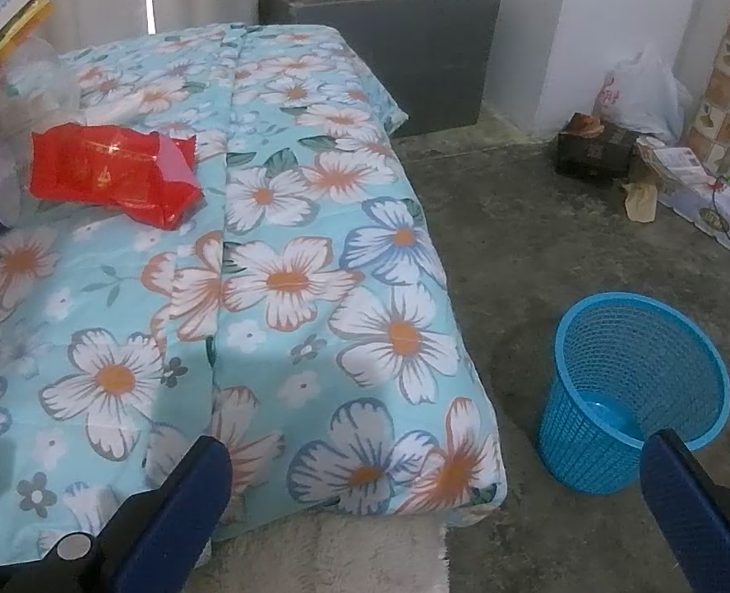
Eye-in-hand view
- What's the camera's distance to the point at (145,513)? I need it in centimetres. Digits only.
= 7.7
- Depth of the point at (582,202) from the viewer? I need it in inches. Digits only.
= 45.3
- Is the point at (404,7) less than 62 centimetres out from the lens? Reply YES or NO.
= NO
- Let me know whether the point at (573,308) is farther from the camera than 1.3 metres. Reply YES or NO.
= NO
